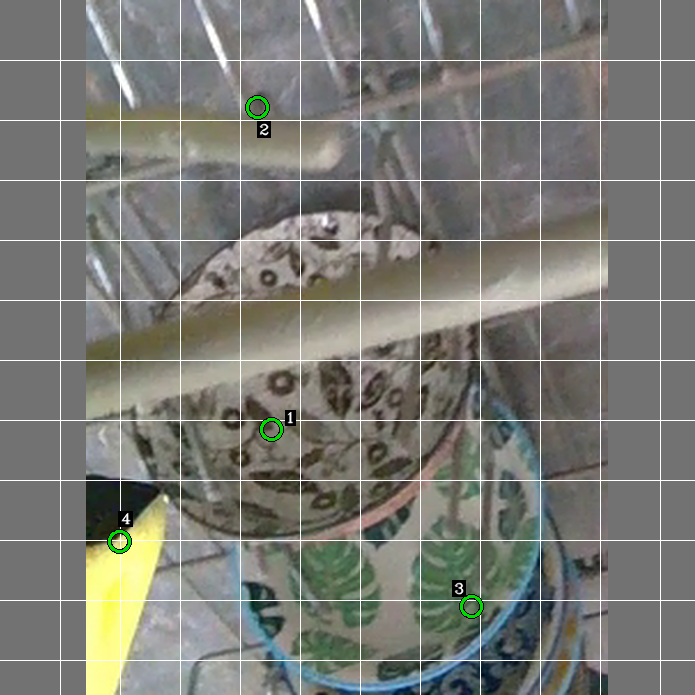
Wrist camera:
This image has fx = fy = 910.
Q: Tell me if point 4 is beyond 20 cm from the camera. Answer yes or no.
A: no
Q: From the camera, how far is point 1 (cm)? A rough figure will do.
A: 35 cm
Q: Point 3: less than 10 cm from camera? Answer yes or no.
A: no
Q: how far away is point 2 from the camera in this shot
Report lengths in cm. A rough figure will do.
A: 32 cm
